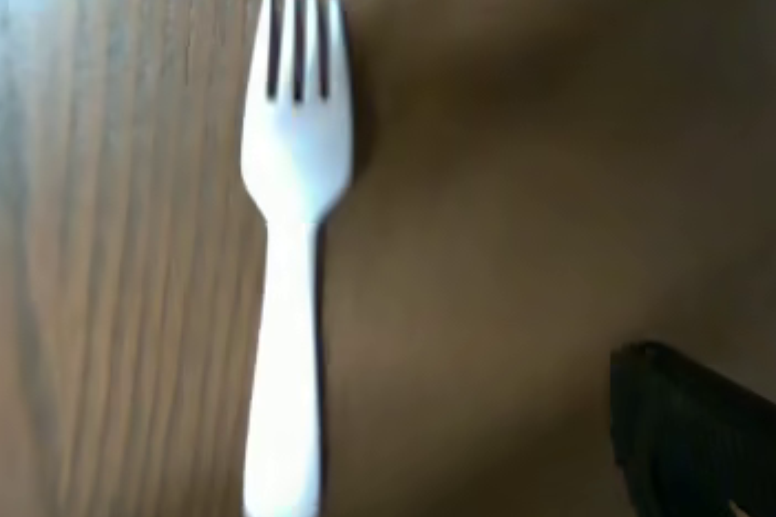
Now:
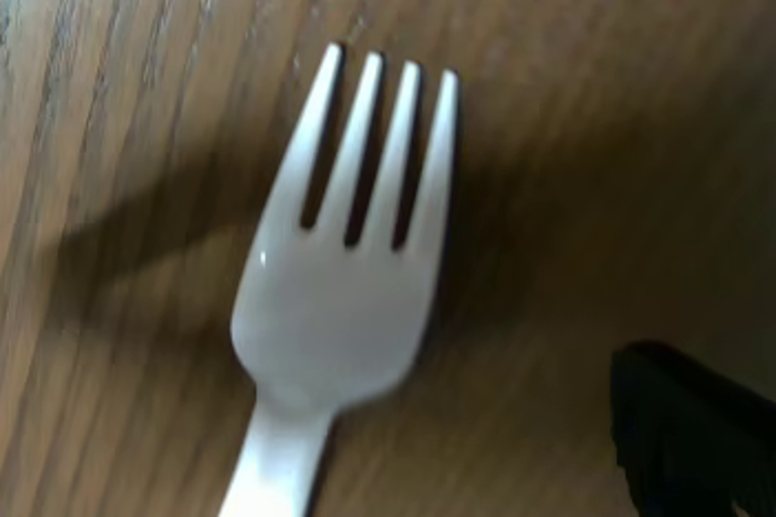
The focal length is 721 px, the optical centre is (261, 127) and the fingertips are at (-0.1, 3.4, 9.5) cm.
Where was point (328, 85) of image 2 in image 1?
[267, 17]
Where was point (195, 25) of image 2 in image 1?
out of view
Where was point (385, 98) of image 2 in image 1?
[300, 17]
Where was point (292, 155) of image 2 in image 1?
[255, 59]
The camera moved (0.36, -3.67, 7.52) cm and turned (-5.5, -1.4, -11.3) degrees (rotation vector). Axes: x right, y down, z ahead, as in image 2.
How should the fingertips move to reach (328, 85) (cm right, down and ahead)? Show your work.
Match in image 1: (267, 17)
Lens distortion: small
Without the rotation = (267, 17) rotated by (5.5, 1.4, 11.3) degrees = (314, -50)
Shift in y = -50 - 85 = -135 px
Pixels from centre = -50 - 127 = -177 px
Depth = (focal length × move down - pixels from centre × move ahead) / shift = (721 × (-3.67) - (-177) × 7.52) / (-135) = (-2646.07 - (-1331.04)) / (-135) = -1315.03 / (-135) = 9.7 cm
Right of the camera = (x - centre x) × depth / focal length = (328 - 261) × 9.7 / 721 = 0.9 cm
Down from the camera = (y - centre y) × depth / focal length = (85 - 127) × 9.7 / 721 = -0.6 cm
From the fingertips = (right, down, depth) - fingertips = (0.9, -0.6, 9.7) - (-0.1, 3.4, 9.5) = (1.0, -4.0, 0.2) cm
Is that point where the fingertips would close? no
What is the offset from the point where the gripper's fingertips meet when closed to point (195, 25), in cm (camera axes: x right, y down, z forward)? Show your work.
Match in image 1: out of view, so can't triangulate
Estimated depth ≈ 9.5 cm
Right of the camera = (x - centre x) × depth / focal length = (195 - 261) × 9.5 / 721 = -0.9 cm
Down from the camera = (y - centre y) × depth / focal length = (25 - 127) × 9.5 / 721 = -1.3 cm
From the fingertips = (right, down, depth) - fingertips = (-0.9, -1.3, 9.5) - (-0.1, 3.4, 9.5) = (-0.8, -4.7, 0.0) cm
Is that point where the fingertips would close? no
